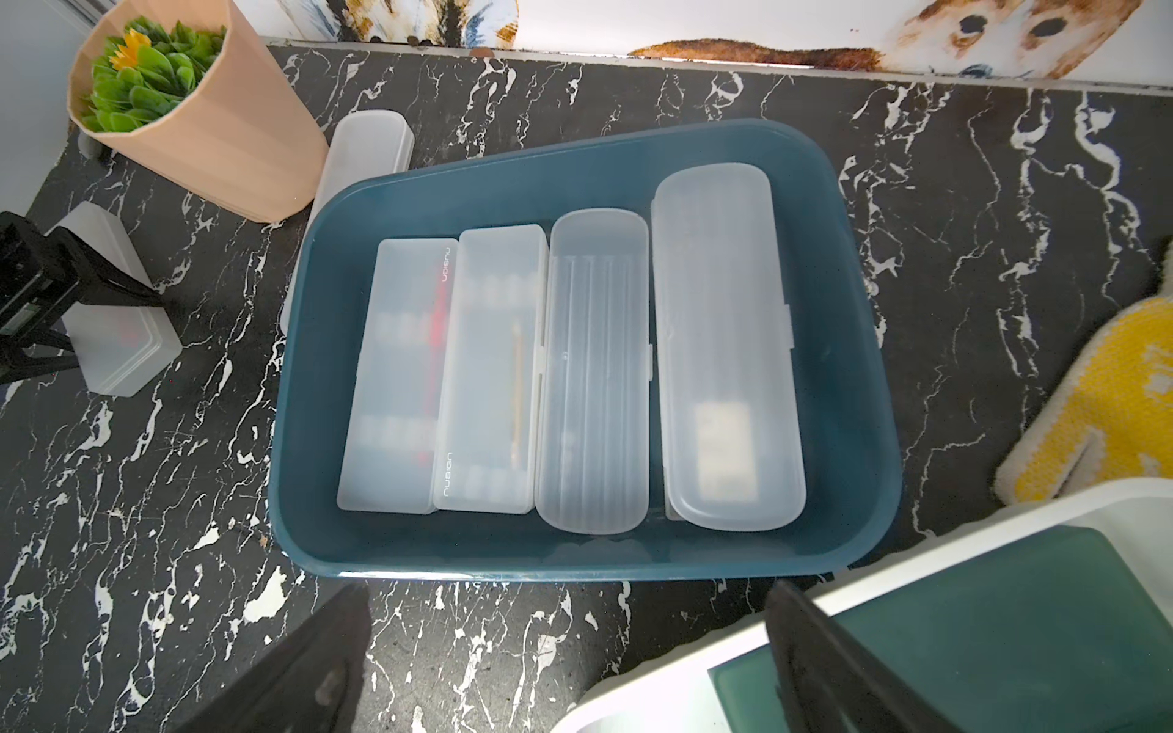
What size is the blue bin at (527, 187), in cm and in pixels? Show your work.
True size ≈ 34.8 cm
Opposite edges: (283, 364), (877, 344)
Size in pixels = sqrt((877 - 283)^2 + (364 - 344)^2) = 594 px
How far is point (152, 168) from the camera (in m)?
0.307
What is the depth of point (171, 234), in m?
0.412
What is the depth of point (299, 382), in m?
0.270
